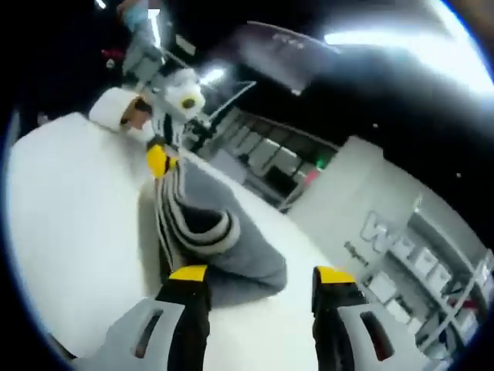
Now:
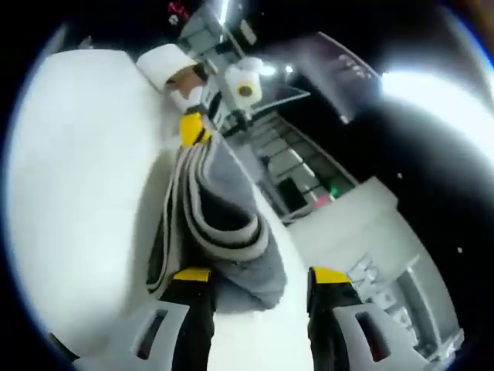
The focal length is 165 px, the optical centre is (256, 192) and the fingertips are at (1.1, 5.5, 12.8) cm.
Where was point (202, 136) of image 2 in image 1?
[169, 164]
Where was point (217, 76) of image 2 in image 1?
[160, 102]
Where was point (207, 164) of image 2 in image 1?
[181, 185]
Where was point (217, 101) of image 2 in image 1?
[169, 124]
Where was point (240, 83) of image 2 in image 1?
[181, 98]
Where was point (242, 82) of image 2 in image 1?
[183, 97]
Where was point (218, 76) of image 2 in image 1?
[161, 101]
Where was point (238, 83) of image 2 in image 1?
[180, 100]
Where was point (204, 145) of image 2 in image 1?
[173, 171]
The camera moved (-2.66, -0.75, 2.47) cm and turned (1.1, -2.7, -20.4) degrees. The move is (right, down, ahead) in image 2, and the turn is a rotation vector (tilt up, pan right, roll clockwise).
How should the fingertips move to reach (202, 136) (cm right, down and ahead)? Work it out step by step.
Match in image 1: (169, 164)
Lens distortion: too large to triangulate
Depth by eye ≈ 18.9 cm
Right of the camera ≈ -6.8 cm
Down from the camera ≈ -7.0 cm
Offset = (right, down, depth) - fingertips = (-6.8, -7.0, 18.9) - (1.1, 5.5, 12.8) = (-7.9, -12.5, 6.1) cm
Would closing now pinch that exact spot? no
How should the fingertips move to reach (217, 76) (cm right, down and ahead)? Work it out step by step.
Match in image 1: (160, 102)
Lens distortion: too large to triangulate
Depth by eye ≈ 21.0 cm
Right of the camera ≈ -6.4 cm
Down from the camera ≈ -18.5 cm
Offset = (right, down, depth) - fingertips = (-6.4, -18.5, 21.0) - (1.1, 5.5, 12.8) = (-7.5, -24.0, 8.2) cm
Would closing now pinch that exact spot? no
